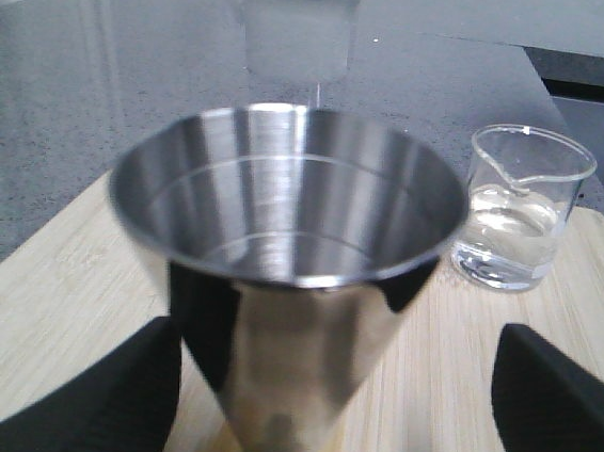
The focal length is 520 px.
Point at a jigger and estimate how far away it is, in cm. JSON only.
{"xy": [290, 227], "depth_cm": 9.9}
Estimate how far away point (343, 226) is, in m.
0.10
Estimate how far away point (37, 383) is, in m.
0.17
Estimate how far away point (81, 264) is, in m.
0.22
